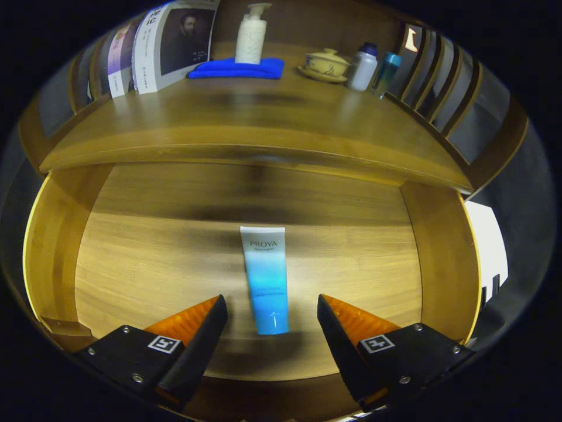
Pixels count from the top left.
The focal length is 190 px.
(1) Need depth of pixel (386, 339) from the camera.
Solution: Estimated at 0.061 metres.
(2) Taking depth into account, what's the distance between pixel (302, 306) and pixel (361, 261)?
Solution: ~0.096 metres
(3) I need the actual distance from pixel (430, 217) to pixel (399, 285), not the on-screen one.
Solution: Just about 0.119 metres.
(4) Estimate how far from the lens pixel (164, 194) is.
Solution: 0.220 metres from the camera.
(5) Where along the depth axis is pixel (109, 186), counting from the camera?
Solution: Pixel (109, 186) sits about 0.210 metres away.
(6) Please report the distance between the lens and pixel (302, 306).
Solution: 0.180 metres, roughly.
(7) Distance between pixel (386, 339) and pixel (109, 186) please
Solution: They're about 0.376 metres apart.
